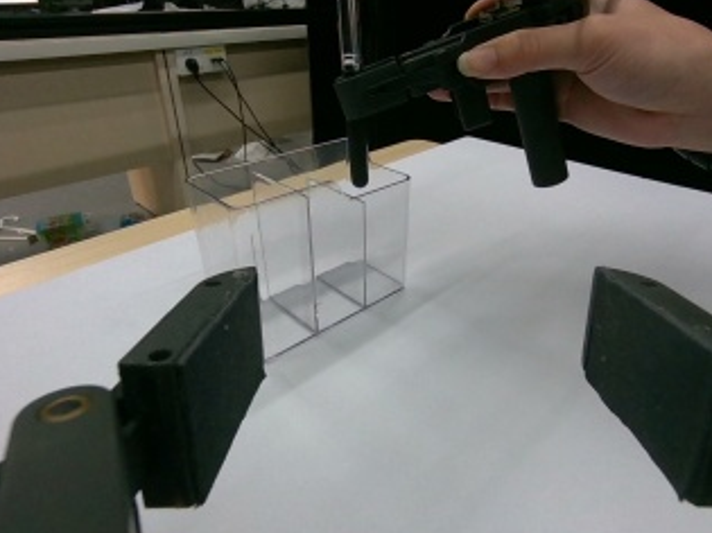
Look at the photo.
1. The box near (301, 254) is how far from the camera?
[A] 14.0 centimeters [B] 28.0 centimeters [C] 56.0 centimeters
[B]
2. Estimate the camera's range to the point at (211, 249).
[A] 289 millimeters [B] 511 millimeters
[A]
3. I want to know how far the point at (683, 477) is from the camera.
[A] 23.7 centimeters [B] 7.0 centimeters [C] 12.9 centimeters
[B]
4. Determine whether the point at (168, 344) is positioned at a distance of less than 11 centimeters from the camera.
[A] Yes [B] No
[A]
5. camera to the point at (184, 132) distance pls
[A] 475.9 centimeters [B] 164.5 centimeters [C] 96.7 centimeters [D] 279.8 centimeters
[B]
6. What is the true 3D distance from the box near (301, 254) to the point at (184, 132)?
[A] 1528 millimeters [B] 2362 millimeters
[A]
